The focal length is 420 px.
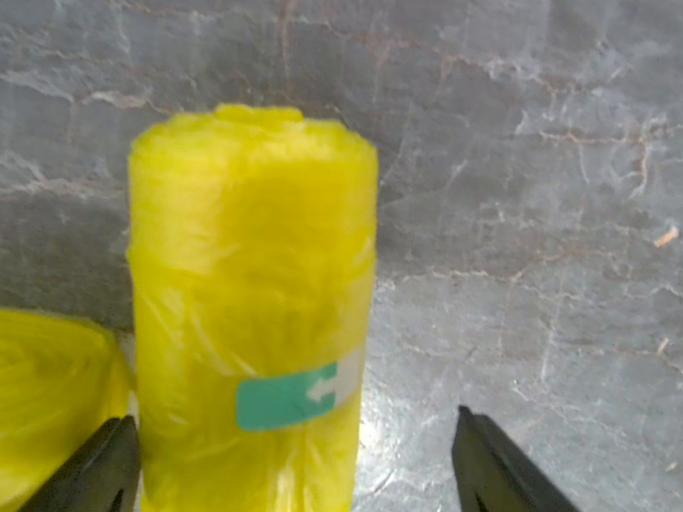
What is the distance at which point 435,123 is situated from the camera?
0.393 ft

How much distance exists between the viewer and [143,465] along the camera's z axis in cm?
8.9

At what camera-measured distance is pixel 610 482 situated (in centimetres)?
18.7

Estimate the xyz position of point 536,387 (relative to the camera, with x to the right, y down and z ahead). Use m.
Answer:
(0.066, 0.041, 0.161)

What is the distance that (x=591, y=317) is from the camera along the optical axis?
15.8 cm

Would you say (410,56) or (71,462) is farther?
(410,56)

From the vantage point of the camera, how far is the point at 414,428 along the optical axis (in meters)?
0.152

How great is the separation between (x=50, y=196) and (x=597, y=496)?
8.56 inches

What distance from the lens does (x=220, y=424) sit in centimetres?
8.1

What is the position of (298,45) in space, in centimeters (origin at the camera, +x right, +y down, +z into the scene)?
(-1.1, -5.1, 10.3)

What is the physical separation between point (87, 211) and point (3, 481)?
0.057m

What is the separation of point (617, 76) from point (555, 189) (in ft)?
0.116

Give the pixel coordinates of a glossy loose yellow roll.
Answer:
[248, 245]

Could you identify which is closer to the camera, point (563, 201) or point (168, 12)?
point (168, 12)

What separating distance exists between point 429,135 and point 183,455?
9.6 centimetres

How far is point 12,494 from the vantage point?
7.2 cm

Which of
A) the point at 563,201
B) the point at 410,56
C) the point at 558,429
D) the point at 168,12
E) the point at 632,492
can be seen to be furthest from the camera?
the point at 632,492

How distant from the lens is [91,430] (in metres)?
0.085
